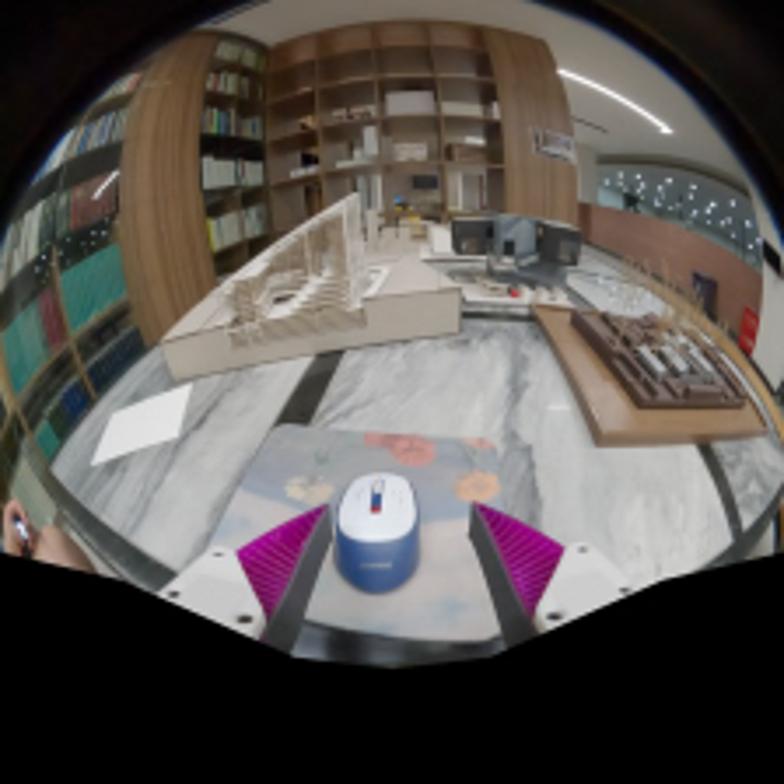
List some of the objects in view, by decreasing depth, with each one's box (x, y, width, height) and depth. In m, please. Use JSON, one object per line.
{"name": "black computer monitor", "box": [452, 217, 42, 39], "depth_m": 0.698}
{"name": "black computer monitor", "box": [494, 214, 42, 48], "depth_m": 0.626}
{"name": "black computer monitor", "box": [539, 220, 42, 46], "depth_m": 0.558}
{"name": "beige architectural model", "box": [224, 196, 147, 150], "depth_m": 0.493}
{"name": "floral mouse pad", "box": [210, 427, 294, 213], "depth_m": 0.299}
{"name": "blue and white computer mouse", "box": [336, 472, 84, 120], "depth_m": 0.206}

